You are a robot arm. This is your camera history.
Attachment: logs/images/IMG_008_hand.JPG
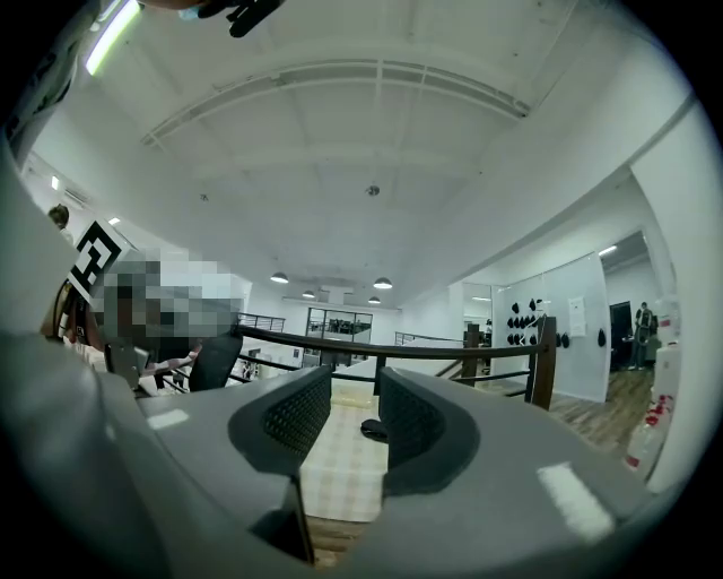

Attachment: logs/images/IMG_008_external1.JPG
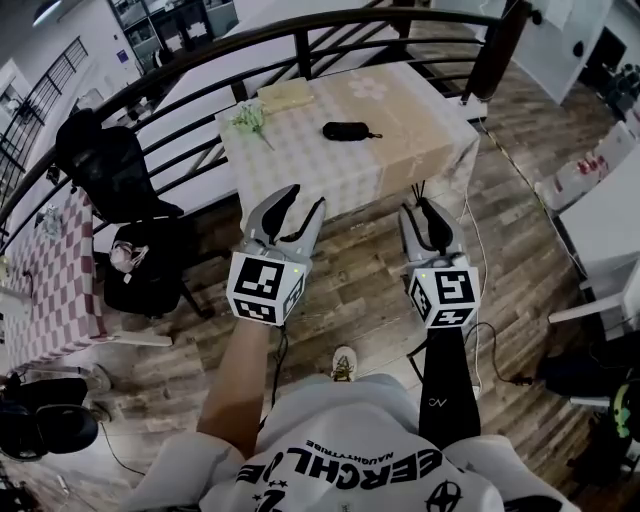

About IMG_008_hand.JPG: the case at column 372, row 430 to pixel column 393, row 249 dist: 4.42 m.
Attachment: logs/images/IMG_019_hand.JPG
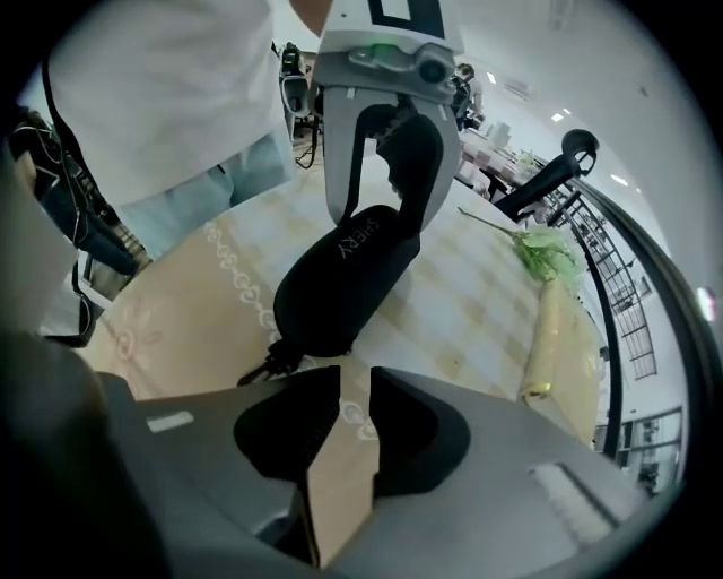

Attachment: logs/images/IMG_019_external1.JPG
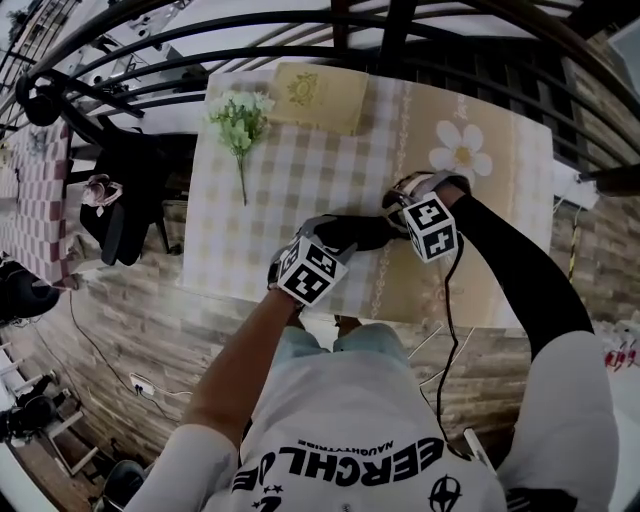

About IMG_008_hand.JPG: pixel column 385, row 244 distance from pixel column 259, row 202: 3.23 m.
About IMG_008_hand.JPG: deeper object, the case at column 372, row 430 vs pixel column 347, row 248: Pixel column 347, row 248.
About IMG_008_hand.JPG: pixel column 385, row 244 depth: 4.43 m.
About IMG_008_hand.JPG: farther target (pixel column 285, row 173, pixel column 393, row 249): Pixel column 393, row 249.
